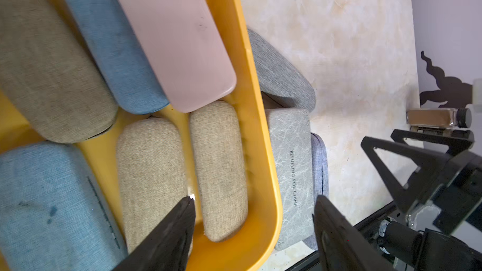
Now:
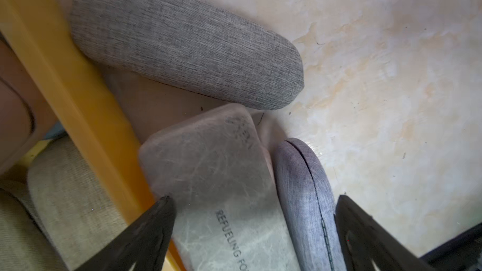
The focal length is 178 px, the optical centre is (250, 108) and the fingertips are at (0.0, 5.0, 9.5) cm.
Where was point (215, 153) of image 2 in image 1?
[296, 123]
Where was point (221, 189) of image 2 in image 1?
[294, 140]
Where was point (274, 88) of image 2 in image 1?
[305, 104]
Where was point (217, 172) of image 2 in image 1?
[295, 132]
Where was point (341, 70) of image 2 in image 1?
[324, 105]
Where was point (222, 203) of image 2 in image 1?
[293, 147]
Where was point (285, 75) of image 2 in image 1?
[310, 99]
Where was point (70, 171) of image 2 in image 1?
[217, 118]
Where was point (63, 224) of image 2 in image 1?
[208, 146]
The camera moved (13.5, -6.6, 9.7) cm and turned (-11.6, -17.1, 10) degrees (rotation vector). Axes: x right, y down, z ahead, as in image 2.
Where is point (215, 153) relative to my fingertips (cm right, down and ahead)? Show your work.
Match in image 1: (296, 123)
Lens distortion: small
With the camera's turn undone = (296, 123) rotated by (11.6, 17.1, -10) degrees = (359, 72)
Disparity in x = 359 − 215 = 144 px
Pixels from centre = 359 − 250 = 109 px
Depth = (focal length × move right − pixels from centre × move ahead) ÷ disparity = (178 × 13.5 − 109 × 9.7) ÷ 144 = (2403 − 1057.3) ÷ 144 = 1345.7 ÷ 144 = 9.3 cm
Right of the camera ≈ -1.8 cm
Down from the camera ≈ 2.2 cm
Offset = (right, down, depth) − fingertips = (-1.8, 2.2, 9.3) − (0.0, 5.0, 9.5) = (-1.8, -2.8, -0.2) cm
If I closed now, would that point be between the fingertips? no
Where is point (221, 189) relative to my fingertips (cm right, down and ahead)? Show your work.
Match in image 1: (294, 140)
Lens distortion: small
With the camera's turn undone = (294, 140) rotated by (11.6, 17.1, -10) degrees = (358, 91)
Disparity in x = 358 − 221 = 137 px
Pixels from centre = 358 − 250 = 108 px
Depth = (focal length × move right − pixels from centre × move ahead) ÷ disparity = (178 × 13.5 − 108 × 9.7) ÷ 137 = (2403 − 1047.6) ÷ 137 = 1355.4 ÷ 137 = 9.9 cm
Right of the camera ≈ -1.6 cm
Down from the camera ≈ 4.2 cm
Offset = (right, down, depth) − fingertips = (-1.6, 4.2, 9.9) − (0.0, 5.0, 9.5) = (-1.6, -0.8, 0.4) cm
If I closed now, would that point be between the fingertips? maybe
